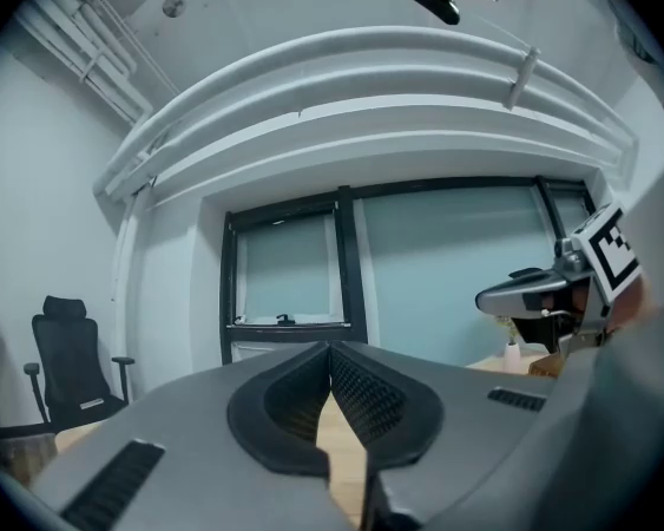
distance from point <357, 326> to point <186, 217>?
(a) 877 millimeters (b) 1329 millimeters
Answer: (b) 1329 millimeters
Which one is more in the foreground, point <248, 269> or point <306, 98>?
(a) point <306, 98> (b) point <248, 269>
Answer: (a) point <306, 98>
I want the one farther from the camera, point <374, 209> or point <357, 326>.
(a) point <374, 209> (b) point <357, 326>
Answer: (a) point <374, 209>
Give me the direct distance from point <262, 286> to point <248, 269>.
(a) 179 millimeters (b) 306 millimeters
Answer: (a) 179 millimeters
